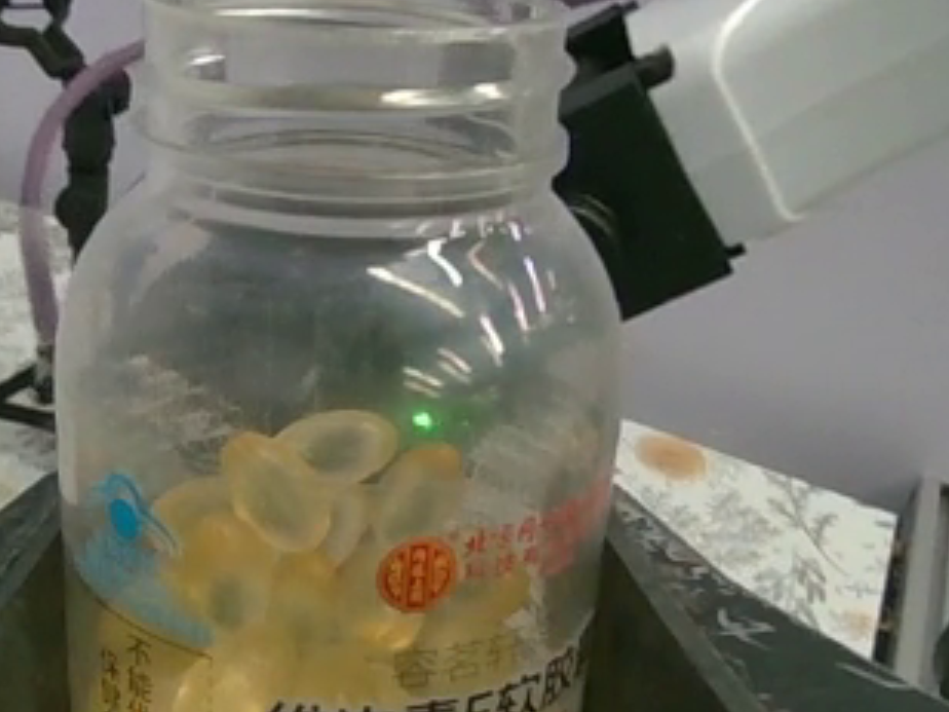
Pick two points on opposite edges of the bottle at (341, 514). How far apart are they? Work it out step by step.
Physical size ≈ 4.6 cm
Edge pixels: (66, 514), (605, 514)
Apparent size = 605 - 66 = 539 px
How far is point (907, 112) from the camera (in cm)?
31.2
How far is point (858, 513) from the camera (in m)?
0.722
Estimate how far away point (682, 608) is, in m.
0.103
